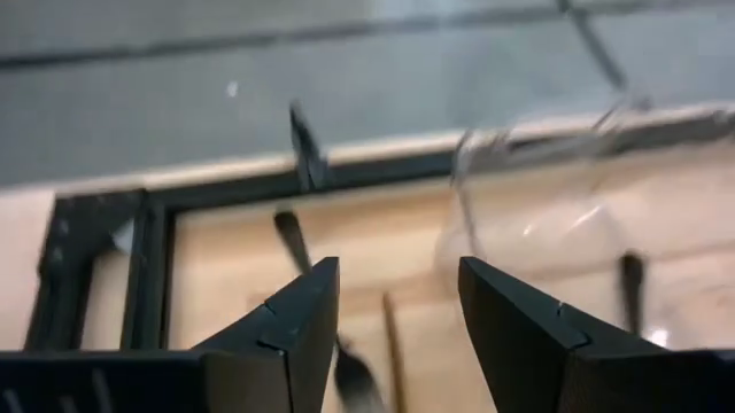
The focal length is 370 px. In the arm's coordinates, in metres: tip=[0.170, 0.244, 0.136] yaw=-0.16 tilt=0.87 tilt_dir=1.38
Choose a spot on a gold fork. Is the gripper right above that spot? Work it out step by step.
Gold fork: pixel (393, 343)
Where the gripper would land: (379, 354)
Error right in the image ≈ 0.009 m
Error up in the image ≈ 0.007 m
Image right, in the arm's axes = (cos(yaw), sin(yaw)) = (cos(-0.16), sin(-0.16)) = (0.987, -0.159)
Image up, in the arm's axes = (-sin(yaw), cos(yaw)) = (0.159, 0.987)
Move = error right * image right + error up * image up = 0.009 * (0.987, -0.159) + 0.007 * (0.159, 0.987) = (0.010, 0.005) m
Goal = tip + move = (0.170, 0.244) + (0.010, 0.005) = (0.180, 0.249) m
Distance to move = sqrt(0.010^2 + 0.005^2) = 0.011 m
Lined up (within 0.02 m)? 0.011 < 0.02, so yes
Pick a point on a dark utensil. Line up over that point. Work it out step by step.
Dark utensil: pixel (293, 234)
Where the gripper would land: (379, 354)
Error right in the image ≈ -0.063 m
Error up in the image ≈ 0.084 m
Image right, in the arm's axes = (cos(yaw), sin(yaw)) = (cos(-0.16), sin(-0.16)) = (0.987, -0.159)
Image up, in the arm's axes = (-sin(yaw), cos(yaw)) = (0.159, 0.987)
Move = error right * image right + error up * image up = -0.063 * (0.987, -0.159) + 0.084 * (0.159, 0.987) = (-0.049, 0.093) m
Goal = tip + move = (0.170, 0.244) + (-0.049, 0.093) = (0.121, 0.337) m
Distance to move = sqrt((-0.049)^2 + 0.093^2) = 0.105 m
Already lined up (within 0.02 m)? 0.105 >= 0.02, so no
